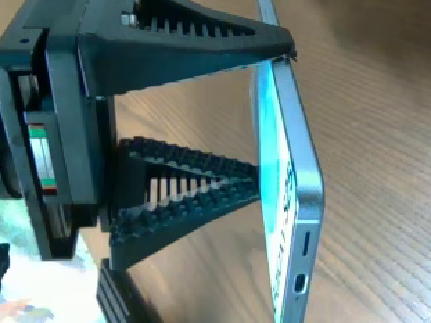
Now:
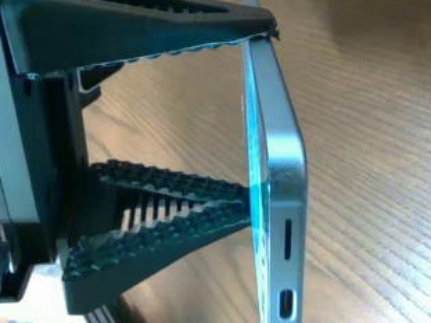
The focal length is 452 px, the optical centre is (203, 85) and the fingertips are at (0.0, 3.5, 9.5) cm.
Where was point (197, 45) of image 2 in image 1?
[229, 67]
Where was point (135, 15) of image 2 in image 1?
[181, 47]
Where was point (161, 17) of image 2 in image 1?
[200, 46]
